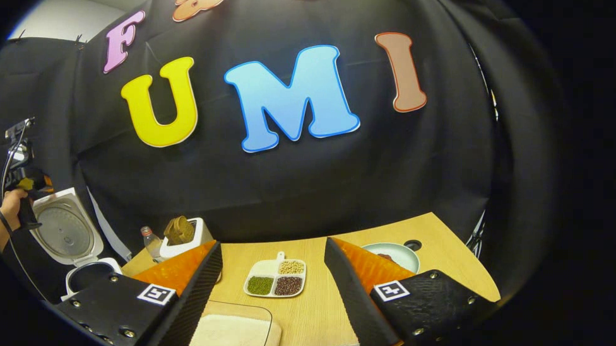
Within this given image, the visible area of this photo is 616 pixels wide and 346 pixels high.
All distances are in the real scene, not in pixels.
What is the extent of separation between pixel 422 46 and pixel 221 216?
0.98 metres

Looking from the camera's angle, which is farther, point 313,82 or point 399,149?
point 399,149

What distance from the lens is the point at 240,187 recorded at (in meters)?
0.61

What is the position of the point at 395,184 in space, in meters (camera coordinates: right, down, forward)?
(0.291, 0.049, 0.633)

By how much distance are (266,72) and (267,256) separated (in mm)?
623

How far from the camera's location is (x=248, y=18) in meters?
0.46

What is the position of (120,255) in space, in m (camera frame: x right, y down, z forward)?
(-0.797, 0.461, 0.544)

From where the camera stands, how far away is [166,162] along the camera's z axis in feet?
1.88

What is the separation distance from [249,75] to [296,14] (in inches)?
11.72

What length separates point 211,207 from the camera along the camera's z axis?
629 millimetres

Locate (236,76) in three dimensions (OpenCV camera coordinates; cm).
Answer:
(-20.3, -32.4, 51.3)

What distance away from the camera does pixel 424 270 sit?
0.38 metres

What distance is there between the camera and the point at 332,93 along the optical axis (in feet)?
1.79

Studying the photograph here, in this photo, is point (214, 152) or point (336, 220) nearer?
point (214, 152)

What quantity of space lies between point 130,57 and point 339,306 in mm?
1123

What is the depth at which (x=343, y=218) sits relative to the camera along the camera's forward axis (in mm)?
661

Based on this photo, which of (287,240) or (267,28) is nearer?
(267,28)

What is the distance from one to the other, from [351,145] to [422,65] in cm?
41.7

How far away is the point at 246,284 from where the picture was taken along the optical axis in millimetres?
438

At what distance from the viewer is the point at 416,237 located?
500 mm

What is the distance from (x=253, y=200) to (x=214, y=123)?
0.30 metres
